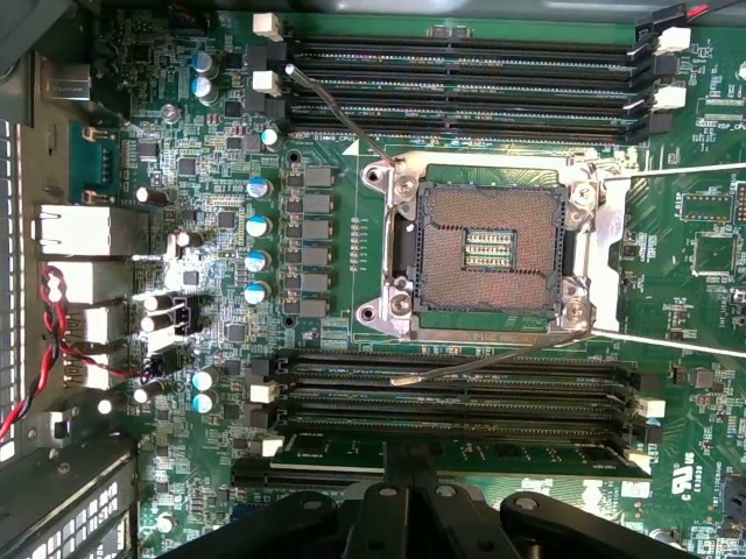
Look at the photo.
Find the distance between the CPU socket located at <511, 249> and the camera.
18.3 centimeters, roughly.

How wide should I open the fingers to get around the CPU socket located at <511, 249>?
8.6 centimeters

